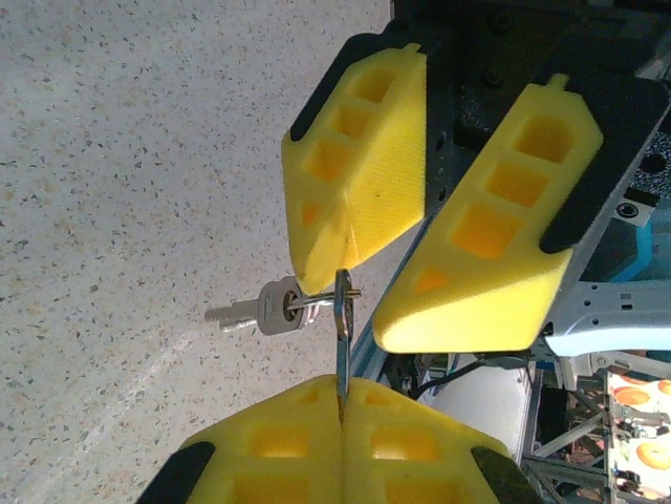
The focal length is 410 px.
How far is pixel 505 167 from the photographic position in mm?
84

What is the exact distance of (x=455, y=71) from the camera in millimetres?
119

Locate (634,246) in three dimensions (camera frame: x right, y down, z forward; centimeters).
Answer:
(42.4, -0.7, 57.2)

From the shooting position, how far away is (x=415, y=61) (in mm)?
103

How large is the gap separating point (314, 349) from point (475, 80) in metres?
0.26

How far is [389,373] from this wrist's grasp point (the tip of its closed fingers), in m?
0.34

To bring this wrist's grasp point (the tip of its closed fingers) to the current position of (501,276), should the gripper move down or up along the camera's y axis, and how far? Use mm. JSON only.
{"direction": "up", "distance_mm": 30}

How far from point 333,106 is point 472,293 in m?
0.06

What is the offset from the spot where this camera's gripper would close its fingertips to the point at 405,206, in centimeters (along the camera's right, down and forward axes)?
(2.0, -4.8, 3.3)

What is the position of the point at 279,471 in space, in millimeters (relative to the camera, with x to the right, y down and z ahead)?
(-8, 31, 58)

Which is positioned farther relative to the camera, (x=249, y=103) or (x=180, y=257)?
(x=249, y=103)

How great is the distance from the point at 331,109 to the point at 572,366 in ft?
1.29

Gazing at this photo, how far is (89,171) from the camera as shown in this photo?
0.20 metres

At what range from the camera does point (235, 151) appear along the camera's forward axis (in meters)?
0.28

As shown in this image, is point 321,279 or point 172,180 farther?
point 172,180

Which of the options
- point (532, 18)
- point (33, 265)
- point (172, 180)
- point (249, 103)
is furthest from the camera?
point (249, 103)

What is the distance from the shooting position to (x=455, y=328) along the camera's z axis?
0.08 m

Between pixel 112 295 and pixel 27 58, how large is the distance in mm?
117

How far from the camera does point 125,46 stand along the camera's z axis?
0.22 metres

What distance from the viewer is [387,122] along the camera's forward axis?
101 mm

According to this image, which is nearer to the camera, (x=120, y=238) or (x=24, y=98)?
(x=24, y=98)

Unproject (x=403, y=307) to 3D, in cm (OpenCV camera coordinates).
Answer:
(1.3, 1.1, 8.1)

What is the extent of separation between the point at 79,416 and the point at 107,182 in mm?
116

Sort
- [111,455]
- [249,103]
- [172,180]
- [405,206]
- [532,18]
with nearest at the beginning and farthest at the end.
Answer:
[532,18] < [405,206] < [111,455] < [172,180] < [249,103]

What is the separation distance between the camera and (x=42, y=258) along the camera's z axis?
0.607 feet

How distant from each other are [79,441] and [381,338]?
18.4 centimetres

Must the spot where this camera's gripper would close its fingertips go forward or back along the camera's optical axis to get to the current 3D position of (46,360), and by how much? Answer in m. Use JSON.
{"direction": "forward", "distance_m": 0.090}
